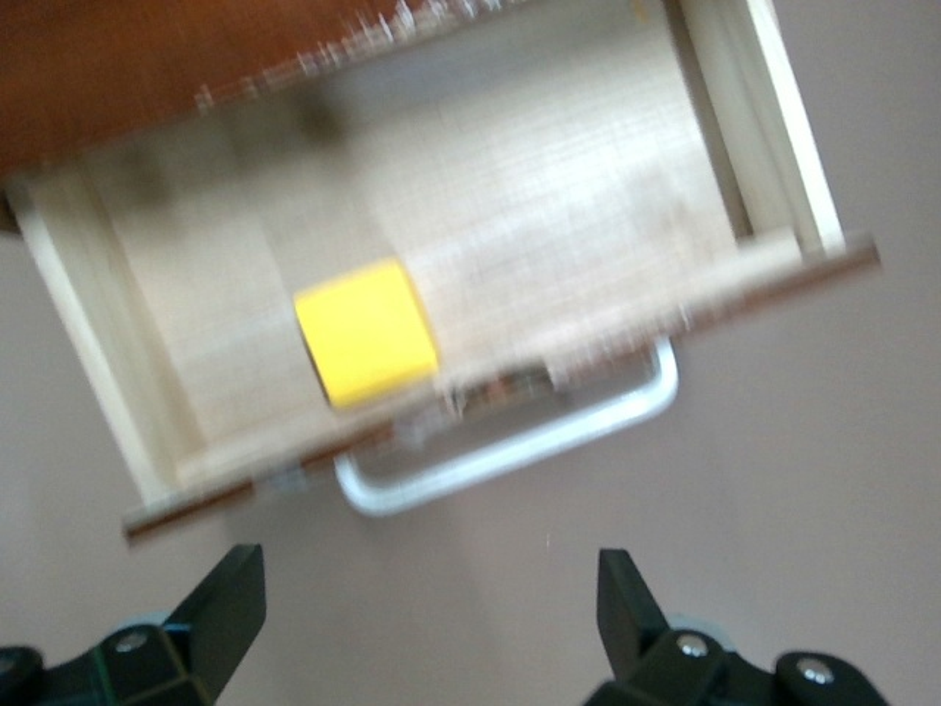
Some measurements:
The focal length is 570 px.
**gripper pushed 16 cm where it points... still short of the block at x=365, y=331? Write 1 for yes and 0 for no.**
0

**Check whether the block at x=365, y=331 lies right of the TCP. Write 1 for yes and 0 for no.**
0

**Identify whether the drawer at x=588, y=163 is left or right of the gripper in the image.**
Right

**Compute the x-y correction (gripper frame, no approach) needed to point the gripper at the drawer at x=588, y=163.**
7.0 cm to the right, 14.1 cm up

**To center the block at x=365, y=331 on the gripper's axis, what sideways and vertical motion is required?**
3.5 cm to the left, 6.0 cm up

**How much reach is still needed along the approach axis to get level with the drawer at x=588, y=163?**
14.0 cm

